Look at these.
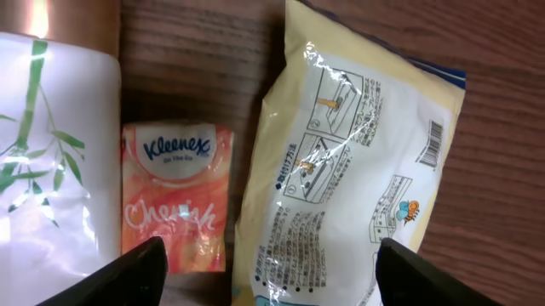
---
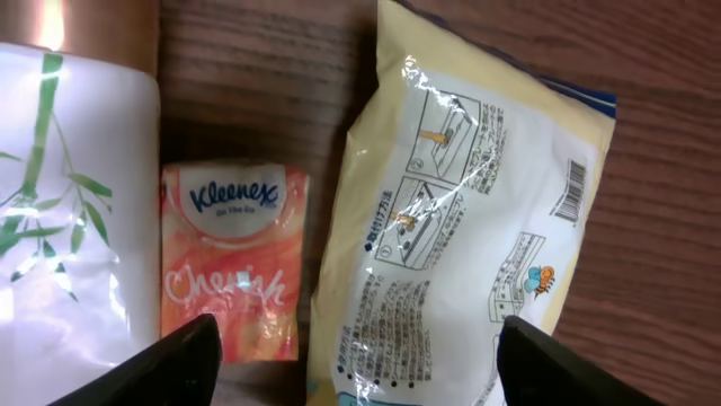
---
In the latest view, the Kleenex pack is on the left.
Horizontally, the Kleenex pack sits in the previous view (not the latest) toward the left.
